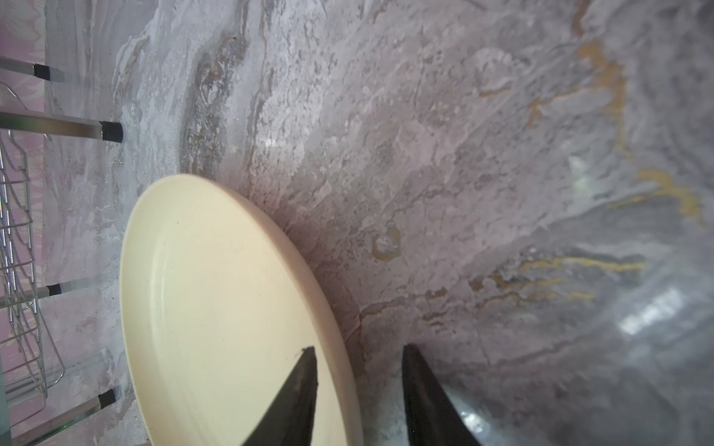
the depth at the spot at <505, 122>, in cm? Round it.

7 cm.

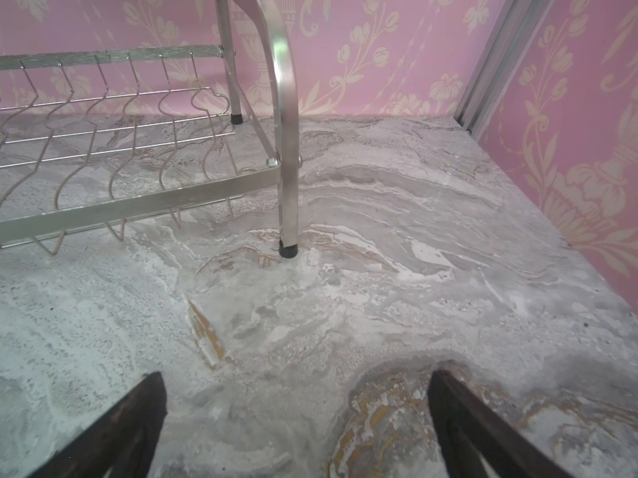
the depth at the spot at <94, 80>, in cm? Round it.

35 cm.

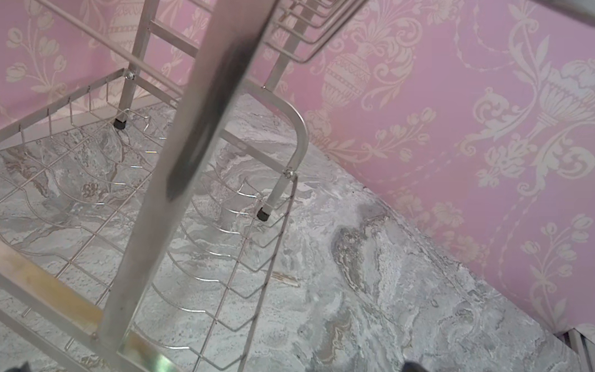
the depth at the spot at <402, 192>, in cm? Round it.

77 cm.

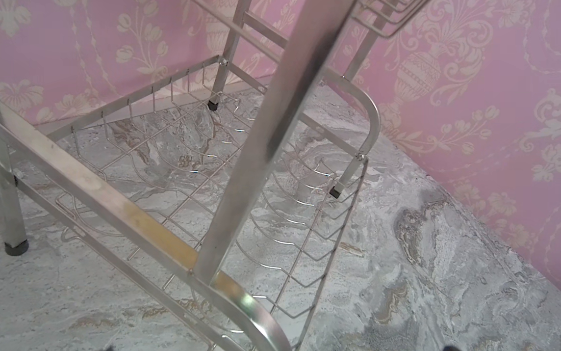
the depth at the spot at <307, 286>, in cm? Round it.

38 cm.

